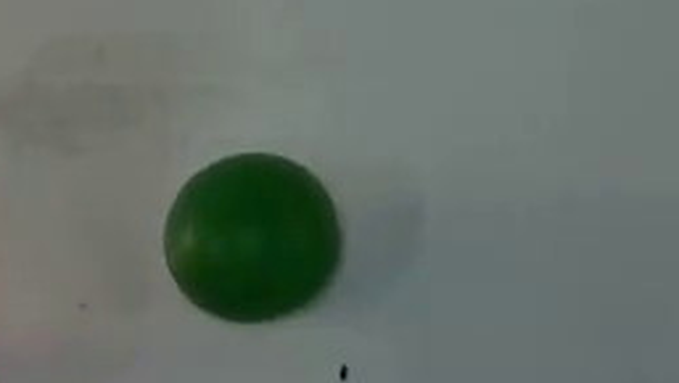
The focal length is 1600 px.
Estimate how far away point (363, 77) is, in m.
0.456
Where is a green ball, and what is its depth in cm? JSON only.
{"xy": [254, 236], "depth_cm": 39.3}
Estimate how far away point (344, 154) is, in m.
0.444
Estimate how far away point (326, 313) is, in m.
0.422
